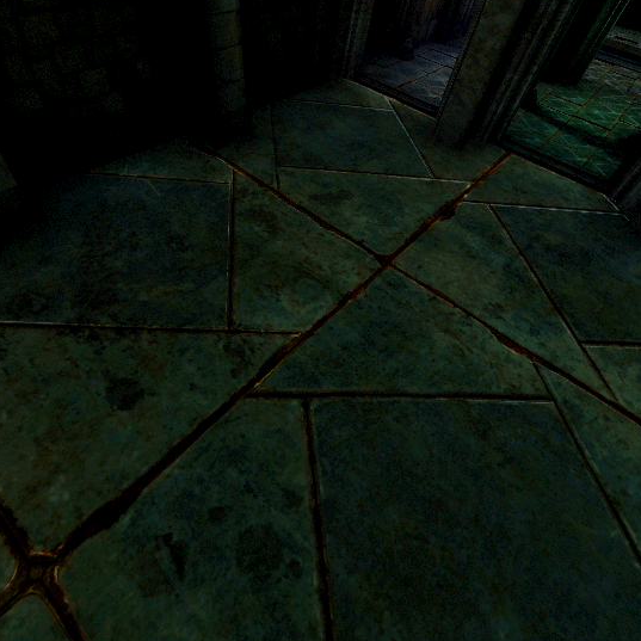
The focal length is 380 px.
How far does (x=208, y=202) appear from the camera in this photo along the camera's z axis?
470 cm

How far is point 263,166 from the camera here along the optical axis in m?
5.35

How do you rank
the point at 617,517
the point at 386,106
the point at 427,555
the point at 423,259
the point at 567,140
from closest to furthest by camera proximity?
the point at 427,555, the point at 617,517, the point at 423,259, the point at 386,106, the point at 567,140

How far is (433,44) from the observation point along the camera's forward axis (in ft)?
34.3

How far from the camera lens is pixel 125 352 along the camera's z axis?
3.29 metres

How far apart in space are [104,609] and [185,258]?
3.00 metres

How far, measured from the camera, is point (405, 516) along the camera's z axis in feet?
9.45

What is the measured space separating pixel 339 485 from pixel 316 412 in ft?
1.94

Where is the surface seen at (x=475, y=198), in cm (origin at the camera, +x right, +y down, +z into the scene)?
(225, -179, 565)

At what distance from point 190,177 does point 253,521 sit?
421cm

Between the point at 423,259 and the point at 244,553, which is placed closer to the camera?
the point at 244,553

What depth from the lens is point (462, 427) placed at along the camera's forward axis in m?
3.39

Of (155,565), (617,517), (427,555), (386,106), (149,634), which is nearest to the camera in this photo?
(149,634)

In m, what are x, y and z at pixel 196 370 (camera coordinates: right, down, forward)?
(-1.09, 0.43, 3.30)

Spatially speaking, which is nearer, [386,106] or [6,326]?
[6,326]

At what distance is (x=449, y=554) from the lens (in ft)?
9.12

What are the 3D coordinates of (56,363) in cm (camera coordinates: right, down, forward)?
(-224, 36, 313)

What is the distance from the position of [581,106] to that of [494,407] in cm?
910

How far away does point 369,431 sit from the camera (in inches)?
127

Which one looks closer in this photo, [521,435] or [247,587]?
[247,587]

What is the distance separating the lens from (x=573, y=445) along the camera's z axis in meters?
3.46

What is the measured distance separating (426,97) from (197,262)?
6.85 m

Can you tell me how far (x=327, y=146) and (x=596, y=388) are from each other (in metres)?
4.75
